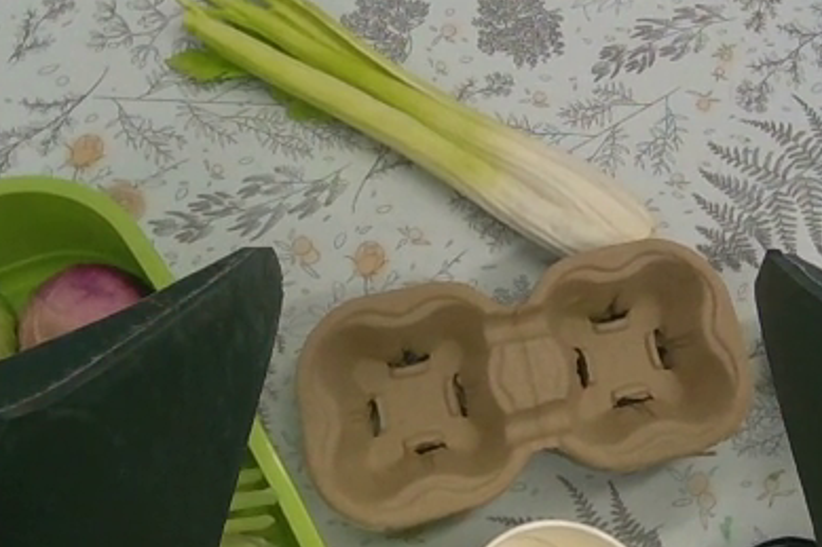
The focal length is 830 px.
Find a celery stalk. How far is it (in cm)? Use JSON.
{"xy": [396, 108], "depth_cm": 47.5}
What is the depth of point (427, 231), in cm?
48.2
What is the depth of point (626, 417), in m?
0.415
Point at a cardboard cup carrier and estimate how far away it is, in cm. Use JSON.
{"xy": [522, 385], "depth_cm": 38.9}
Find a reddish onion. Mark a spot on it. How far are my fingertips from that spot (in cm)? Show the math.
Where the fingertips would meet: at (518, 270), depth ~ 14.9 cm
Reddish onion: at (79, 300), depth ~ 37.7 cm
Ahead = object depth - fingertip depth = 37.7 - 14.9 = 22.8 cm
Right of the fingertips ~ -20.4 cm
Down from the fingertips ~ 4.2 cm
Distance = sqrt(ahead**2 + right**2 + down**2) = sqrt(22.8**2 + (-20.4)**2 + 4.2**2) = 30.9 cm
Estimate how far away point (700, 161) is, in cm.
52.2
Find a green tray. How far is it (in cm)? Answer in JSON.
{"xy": [15, 222], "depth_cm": 39.2}
